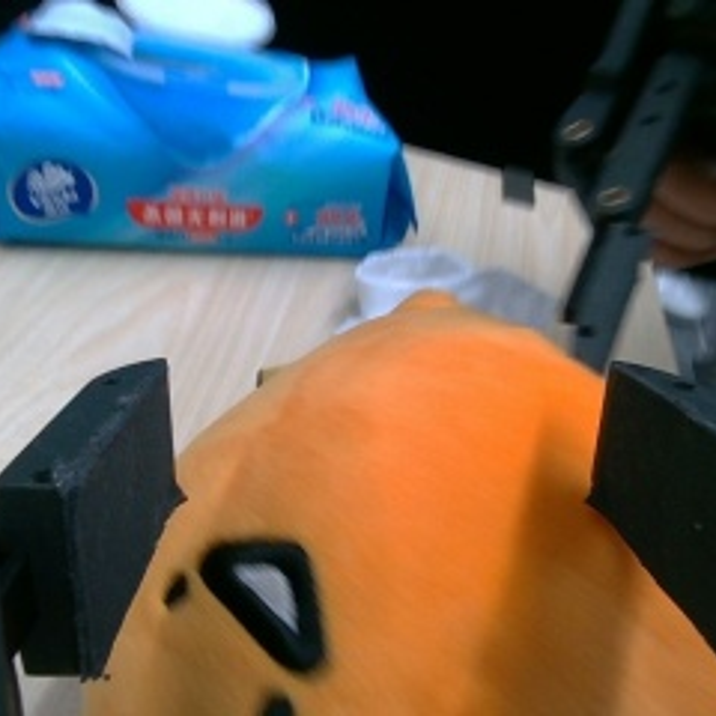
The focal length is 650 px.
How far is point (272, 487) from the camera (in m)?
0.11
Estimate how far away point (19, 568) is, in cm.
6.4
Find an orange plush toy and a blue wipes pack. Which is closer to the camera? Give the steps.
Orange plush toy: at (392, 574), depth ≈ 10.4 cm
Blue wipes pack: at (153, 141), depth ≈ 27.6 cm
Compare the depths: 10.4 < 27.6
Closer to the camera: orange plush toy
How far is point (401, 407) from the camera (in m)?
0.12
